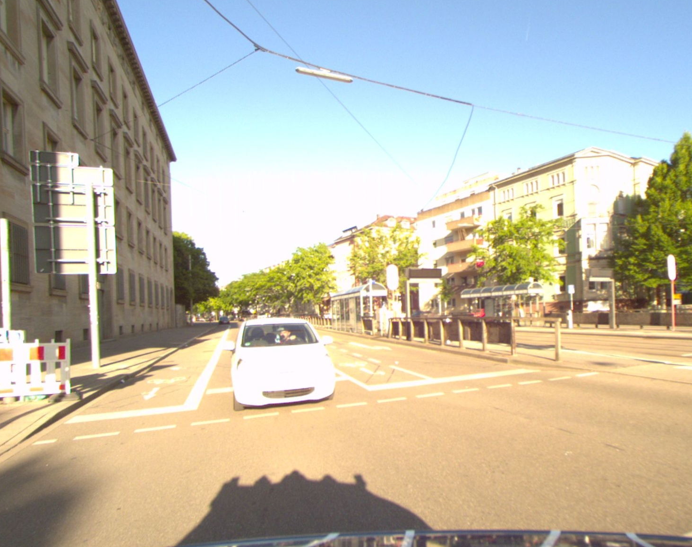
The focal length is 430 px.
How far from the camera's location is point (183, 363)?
1656 centimetres

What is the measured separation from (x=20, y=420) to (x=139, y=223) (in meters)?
31.0

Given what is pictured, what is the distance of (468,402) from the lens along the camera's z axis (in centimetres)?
706

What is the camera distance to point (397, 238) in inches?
2535

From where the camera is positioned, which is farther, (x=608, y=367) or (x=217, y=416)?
(x=608, y=367)

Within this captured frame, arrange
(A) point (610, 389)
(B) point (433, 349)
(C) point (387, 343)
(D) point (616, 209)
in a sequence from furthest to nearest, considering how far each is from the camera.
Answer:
1. (D) point (616, 209)
2. (C) point (387, 343)
3. (B) point (433, 349)
4. (A) point (610, 389)

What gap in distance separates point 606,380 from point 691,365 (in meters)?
3.38

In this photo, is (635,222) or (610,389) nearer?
(610,389)

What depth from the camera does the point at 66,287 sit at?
20.5m

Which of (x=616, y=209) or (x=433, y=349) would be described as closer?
(x=433, y=349)

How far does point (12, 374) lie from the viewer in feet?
28.7

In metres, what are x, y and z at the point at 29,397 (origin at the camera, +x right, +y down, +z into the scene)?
(-5.43, 2.22, 8.37)

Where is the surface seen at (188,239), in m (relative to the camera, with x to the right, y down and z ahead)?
(-24.08, -5.07, 74.35)

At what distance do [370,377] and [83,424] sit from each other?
5.65 meters

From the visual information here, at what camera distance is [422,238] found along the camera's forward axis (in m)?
62.3

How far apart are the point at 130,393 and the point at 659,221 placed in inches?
1432

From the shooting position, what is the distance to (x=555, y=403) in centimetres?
638

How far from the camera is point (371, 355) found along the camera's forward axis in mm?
15225

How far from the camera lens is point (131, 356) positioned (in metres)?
18.9

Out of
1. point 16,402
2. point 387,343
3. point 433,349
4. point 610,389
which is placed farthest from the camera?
point 387,343

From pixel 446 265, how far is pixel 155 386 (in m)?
50.2

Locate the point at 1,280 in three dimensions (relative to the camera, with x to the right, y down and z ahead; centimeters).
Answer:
(-1034, 34, 1513)

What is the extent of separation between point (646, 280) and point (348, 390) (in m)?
34.2
